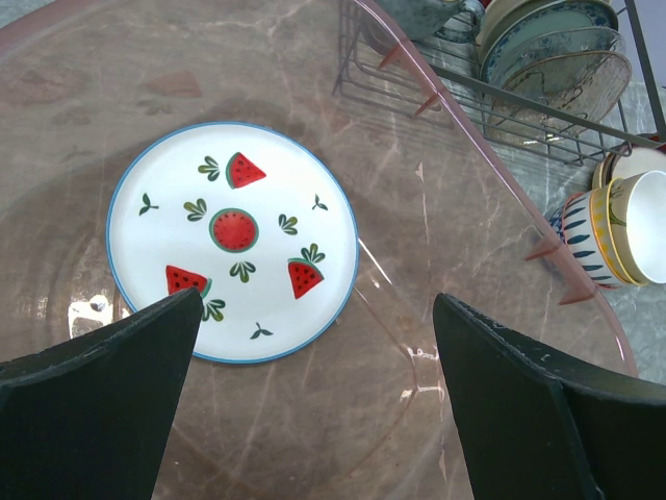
The photo places the point at column 659, row 270 at a depth of 416 millimeters.
Measured point to point, the point at column 66, row 200 and the point at column 659, row 270 are 556 millimeters apart.
Behind the point at column 165, row 349, at a greater camera distance, sits the point at column 357, row 265, by 257 millimeters.
